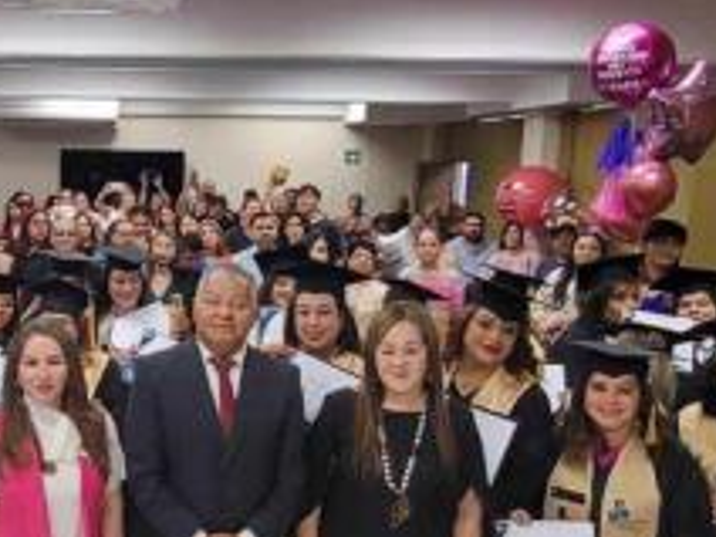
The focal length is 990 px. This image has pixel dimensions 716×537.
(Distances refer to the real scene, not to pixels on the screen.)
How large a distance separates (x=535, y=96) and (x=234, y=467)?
855cm

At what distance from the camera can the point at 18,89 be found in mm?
11195

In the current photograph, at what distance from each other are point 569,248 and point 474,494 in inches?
144

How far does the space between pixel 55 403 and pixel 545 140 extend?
9.51m

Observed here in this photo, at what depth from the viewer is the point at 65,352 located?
247 centimetres

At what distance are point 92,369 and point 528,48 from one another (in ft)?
14.7

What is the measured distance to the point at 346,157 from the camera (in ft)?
55.9

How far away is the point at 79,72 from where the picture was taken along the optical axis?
1104 cm

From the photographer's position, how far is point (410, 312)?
2.76 m

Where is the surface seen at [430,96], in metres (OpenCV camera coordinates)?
(0.61, -1.80, 11.09)

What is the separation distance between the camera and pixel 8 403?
243cm

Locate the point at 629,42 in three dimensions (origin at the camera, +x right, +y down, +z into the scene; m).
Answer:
(1.31, -1.18, 5.85)

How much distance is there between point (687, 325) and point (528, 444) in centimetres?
116

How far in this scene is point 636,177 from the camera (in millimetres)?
6021

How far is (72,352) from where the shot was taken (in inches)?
99.0

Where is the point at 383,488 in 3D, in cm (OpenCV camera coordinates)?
(4, 58, 273)

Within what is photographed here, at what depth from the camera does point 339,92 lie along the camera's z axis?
10.9 metres
